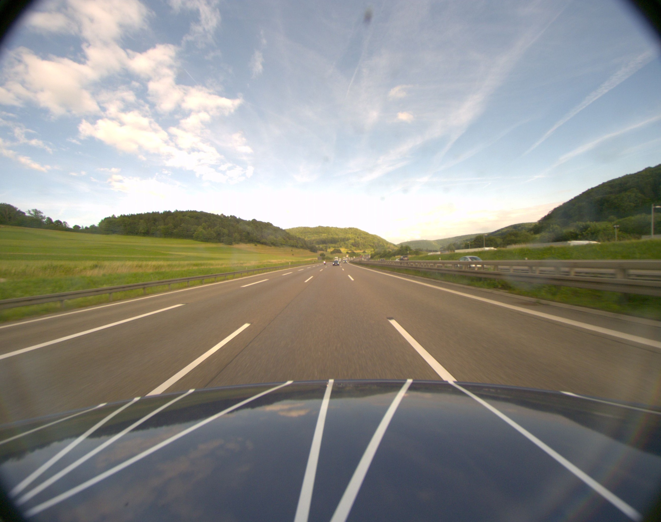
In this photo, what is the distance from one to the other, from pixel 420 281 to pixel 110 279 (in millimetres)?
23751

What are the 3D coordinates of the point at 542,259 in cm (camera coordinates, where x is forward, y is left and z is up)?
(3068, -2778, 59)

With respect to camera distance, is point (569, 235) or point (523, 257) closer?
point (523, 257)

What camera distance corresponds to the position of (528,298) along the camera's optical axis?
7.94 m

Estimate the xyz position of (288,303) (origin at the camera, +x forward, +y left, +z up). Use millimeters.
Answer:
(9211, 1707, -1579)

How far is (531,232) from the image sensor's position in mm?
79652

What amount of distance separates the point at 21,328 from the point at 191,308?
453cm

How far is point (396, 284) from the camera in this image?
14632mm

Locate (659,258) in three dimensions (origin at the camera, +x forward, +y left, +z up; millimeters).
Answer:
(19669, -27742, 471)

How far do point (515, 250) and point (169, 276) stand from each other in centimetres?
4806

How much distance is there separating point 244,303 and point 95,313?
5652 millimetres

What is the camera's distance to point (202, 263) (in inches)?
2040

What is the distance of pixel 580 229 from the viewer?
69.0 m

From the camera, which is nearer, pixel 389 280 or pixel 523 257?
pixel 389 280

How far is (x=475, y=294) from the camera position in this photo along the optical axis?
32.0ft

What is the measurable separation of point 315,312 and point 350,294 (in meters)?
4.19

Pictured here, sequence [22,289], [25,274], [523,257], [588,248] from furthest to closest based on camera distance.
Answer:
1. [523,257]
2. [588,248]
3. [25,274]
4. [22,289]

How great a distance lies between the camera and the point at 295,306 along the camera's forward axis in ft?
28.1

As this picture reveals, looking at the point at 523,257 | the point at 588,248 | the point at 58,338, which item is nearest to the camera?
the point at 58,338

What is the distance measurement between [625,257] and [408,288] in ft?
84.1

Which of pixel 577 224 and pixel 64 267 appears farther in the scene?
pixel 577 224

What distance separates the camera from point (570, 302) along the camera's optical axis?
6.93 m

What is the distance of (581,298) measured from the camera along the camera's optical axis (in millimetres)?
7071
